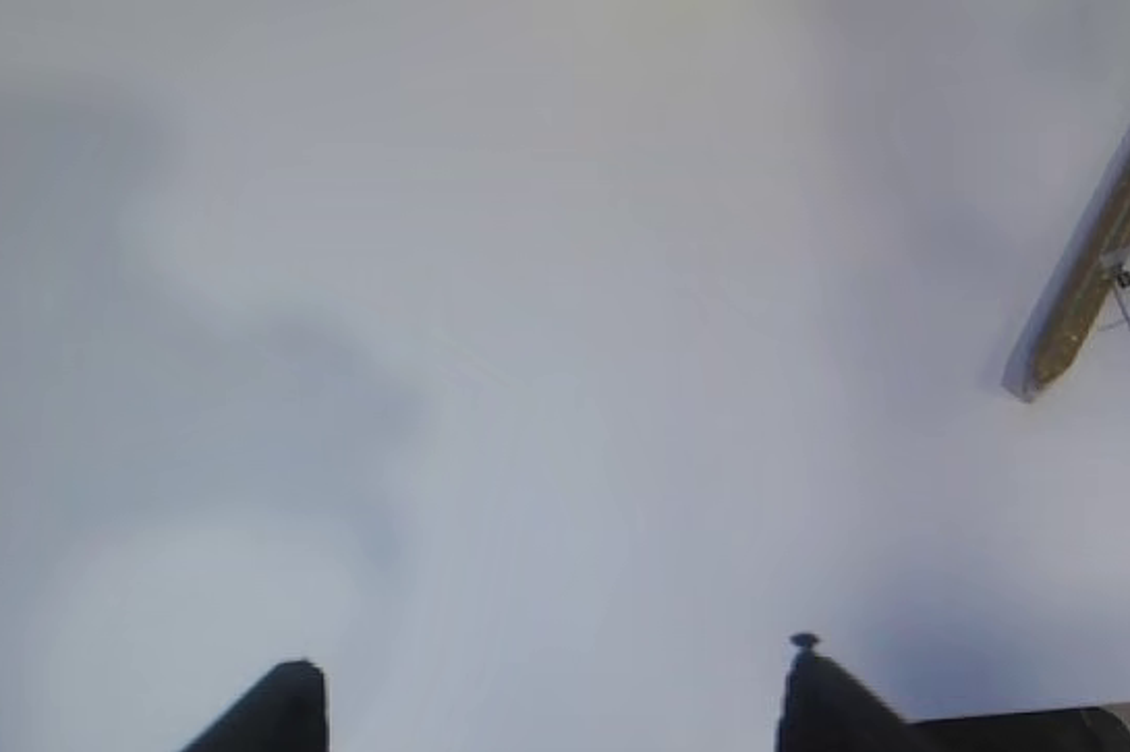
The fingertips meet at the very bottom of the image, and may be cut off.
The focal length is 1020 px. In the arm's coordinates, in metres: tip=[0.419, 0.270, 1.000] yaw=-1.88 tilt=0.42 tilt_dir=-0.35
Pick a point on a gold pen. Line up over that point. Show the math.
Gold pen: at (1102, 239)
Where the gripper would land: (528, 590)
Offset right in the picture ≈ 0.197 m
Offset up in the picture ≈ 0.123 m
Picture right, in the arm's axes = (cos(yaw), sin(yaw)) = (cos(-1.88), sin(-1.88)) = (-0.304, -0.953)
Picture up, in the arm's axes = (-sin(yaw), cos(yaw)) = (0.953, -0.304)
Move = offset right * picture right + offset up * picture up = 0.197 * (-0.304, -0.953) + 0.123 * (0.953, -0.304) = (0.057, -0.225) m
Goal = tip + move = (0.419, 0.270) + (0.057, -0.225) = (0.476, 0.045) m
Length of the move = sqrt(0.057^2 + (-0.225)^2) = 0.232 m
Already lined up (within 0.02 m)? 0.232 >= 0.02, so no
